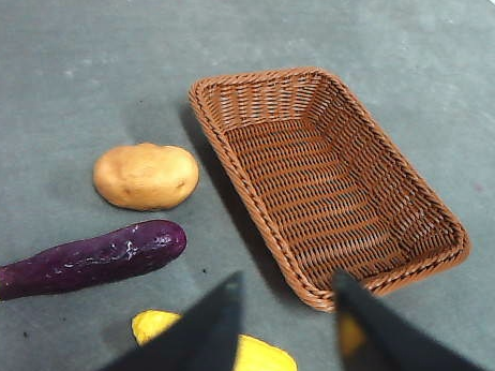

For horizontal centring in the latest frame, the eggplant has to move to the right.
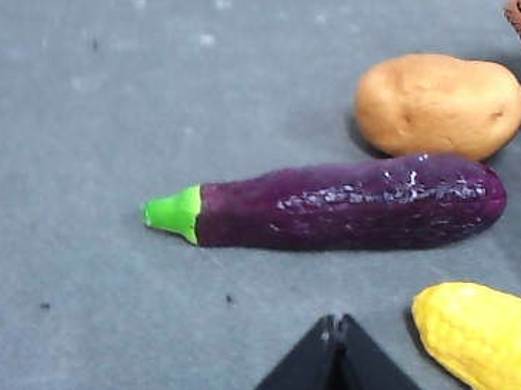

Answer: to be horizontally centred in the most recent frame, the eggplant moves left.
